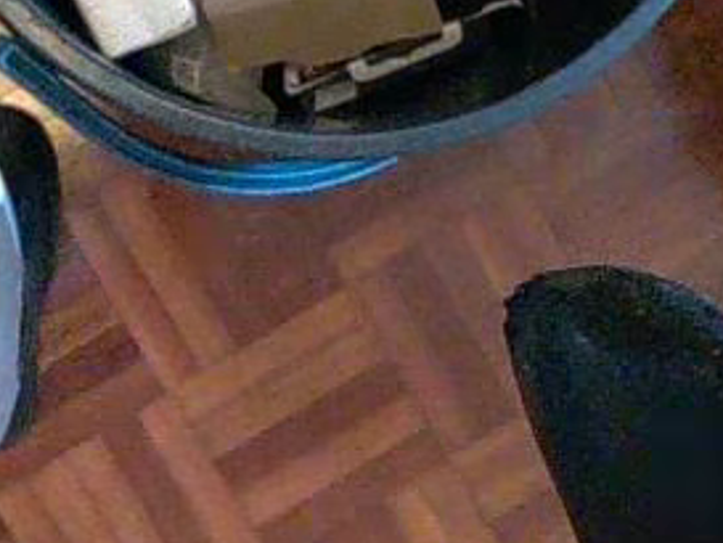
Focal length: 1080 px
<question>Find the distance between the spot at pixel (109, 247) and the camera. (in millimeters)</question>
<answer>Around 628 millimeters.</answer>
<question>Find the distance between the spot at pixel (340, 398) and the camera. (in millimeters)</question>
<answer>Around 659 millimeters.</answer>
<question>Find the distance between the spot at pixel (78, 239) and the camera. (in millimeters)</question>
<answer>Around 624 millimeters.</answer>
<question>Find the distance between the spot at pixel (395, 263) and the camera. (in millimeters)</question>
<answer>Around 654 millimeters.</answer>
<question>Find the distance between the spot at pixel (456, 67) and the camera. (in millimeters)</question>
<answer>Around 426 millimeters.</answer>
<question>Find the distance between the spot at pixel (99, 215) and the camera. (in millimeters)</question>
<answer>Around 624 millimeters.</answer>
